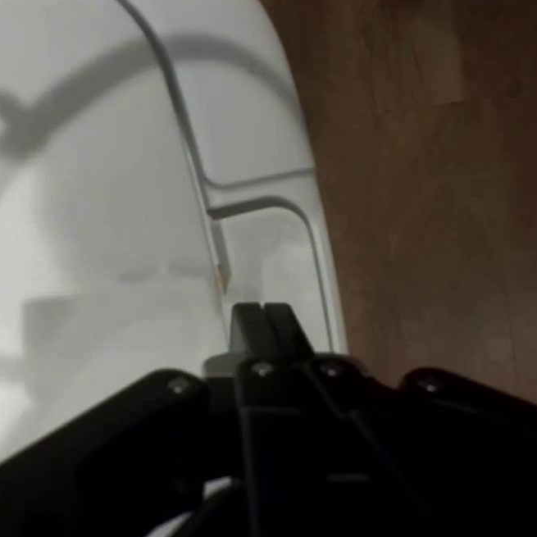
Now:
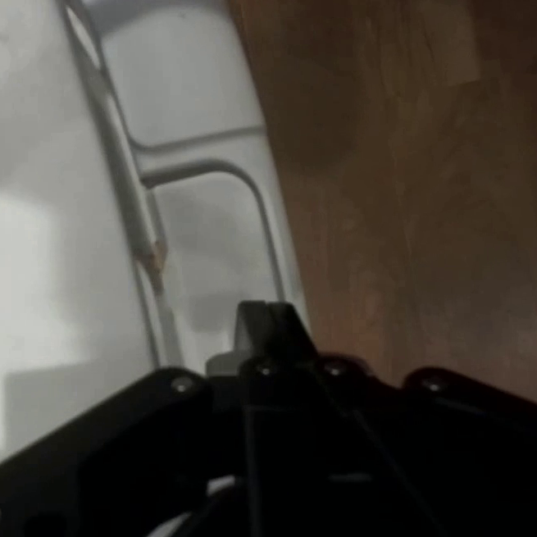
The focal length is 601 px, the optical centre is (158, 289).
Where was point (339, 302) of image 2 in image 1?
hidden
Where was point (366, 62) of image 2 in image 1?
[358, 79]
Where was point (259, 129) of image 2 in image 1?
[310, 171]
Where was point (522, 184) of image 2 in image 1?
[499, 200]
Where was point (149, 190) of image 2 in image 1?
[215, 221]
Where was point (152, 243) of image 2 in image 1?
[215, 266]
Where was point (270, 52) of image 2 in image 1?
hidden
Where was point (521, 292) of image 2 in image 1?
[495, 301]
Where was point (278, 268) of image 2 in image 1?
[324, 292]
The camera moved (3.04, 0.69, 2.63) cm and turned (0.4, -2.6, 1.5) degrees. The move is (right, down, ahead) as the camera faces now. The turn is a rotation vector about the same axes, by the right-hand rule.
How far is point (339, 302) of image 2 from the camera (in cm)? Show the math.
In image 1: hidden, so can't triangulate
Depth by eye ≈ 76.0 cm
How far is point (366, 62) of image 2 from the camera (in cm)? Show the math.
In image 1: (358, 79)
Lens distortion: small
With the camera's turn undone = (358, 79) rotated by (-0.4, 2.6, -1.5) degrees = (383, 75)
Disparity in x = 383 − 366 = 17 px
Pixels from centre = 383 − 158 = 225 px
Depth = (focal length × move right − pixels from centre × move ahead) / disparity = (601 × 3.04 − 225 × 2.63) / 17 = (1827.04 − 591.75) / 17 = 1235.29 / 17 = 72.7 cm
